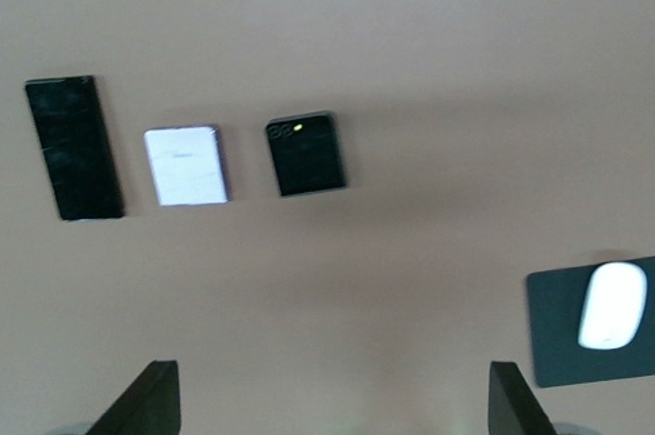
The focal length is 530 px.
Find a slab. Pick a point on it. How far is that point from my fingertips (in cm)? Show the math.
Where the fingertips would meet: pixel (335, 374), depth ≈ 16.4 cm
Slab: pixel (73, 147), depth ≈ 54.9 cm
Ahead = object depth − fingertip depth = 54.9 − 16.4 = 38.5 cm
Right of the fingertips ≈ -30.0 cm
Down from the fingertips ≈ -9.2 cm
Straight-line distance = √(ahead² + right² + down²) = √(38.5² + (-30.0)² + (-9.2)²) = 49.7 cm
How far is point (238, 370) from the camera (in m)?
0.645
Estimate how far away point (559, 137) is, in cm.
53.4
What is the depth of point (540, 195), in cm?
55.5
